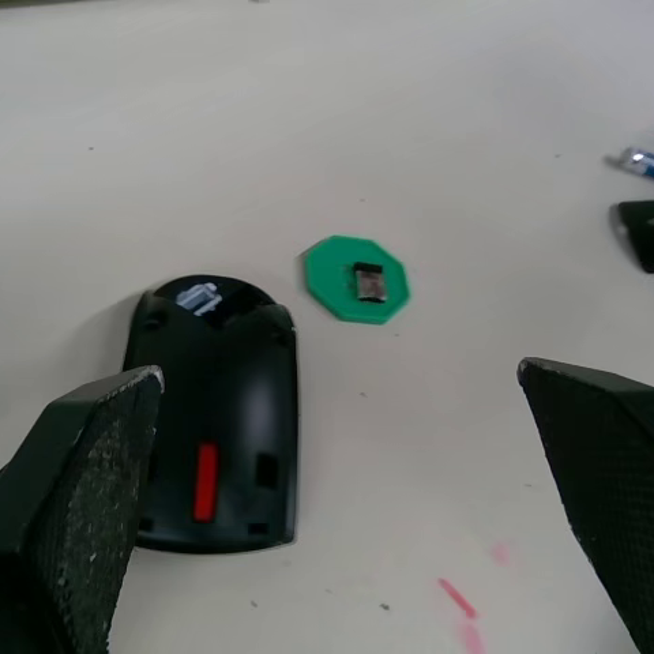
* **the flat green disc physical width (millimeters):** 46
* **camera range to the flat green disc (millimeters):** 234
